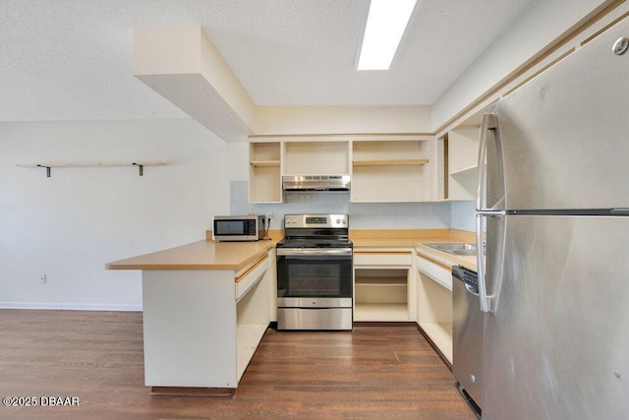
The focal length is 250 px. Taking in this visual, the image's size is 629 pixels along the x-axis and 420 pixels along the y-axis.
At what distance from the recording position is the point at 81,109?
275 cm

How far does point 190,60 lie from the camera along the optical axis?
1499mm

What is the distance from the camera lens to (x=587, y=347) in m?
0.67

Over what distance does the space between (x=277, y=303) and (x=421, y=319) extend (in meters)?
1.42

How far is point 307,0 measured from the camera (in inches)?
52.3

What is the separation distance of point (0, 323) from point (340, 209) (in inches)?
156

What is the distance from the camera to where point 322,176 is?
2650mm

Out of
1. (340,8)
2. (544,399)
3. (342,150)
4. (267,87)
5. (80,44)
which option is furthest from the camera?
(342,150)

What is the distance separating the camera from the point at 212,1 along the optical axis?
1.33 metres

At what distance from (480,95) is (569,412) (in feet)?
5.95

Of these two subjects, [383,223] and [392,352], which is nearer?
[392,352]

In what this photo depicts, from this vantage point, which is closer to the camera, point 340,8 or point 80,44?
point 340,8

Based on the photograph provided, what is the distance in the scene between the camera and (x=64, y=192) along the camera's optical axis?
10.2 ft

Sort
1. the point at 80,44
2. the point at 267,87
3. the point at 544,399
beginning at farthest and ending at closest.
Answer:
the point at 267,87
the point at 80,44
the point at 544,399

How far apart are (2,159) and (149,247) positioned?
2.15 m

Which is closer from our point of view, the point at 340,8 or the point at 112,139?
the point at 340,8

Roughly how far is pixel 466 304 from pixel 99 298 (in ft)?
13.0

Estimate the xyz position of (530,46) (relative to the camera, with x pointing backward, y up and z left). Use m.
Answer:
(-1.32, 0.86, -1.14)

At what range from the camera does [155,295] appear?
1.56 m

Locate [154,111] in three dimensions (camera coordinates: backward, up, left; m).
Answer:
(-2.83, 1.11, 1.81)

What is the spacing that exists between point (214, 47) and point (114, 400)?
7.92ft

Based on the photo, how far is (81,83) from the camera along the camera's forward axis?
86.4 inches

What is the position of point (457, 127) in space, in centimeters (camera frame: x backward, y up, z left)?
(-230, 76, -132)
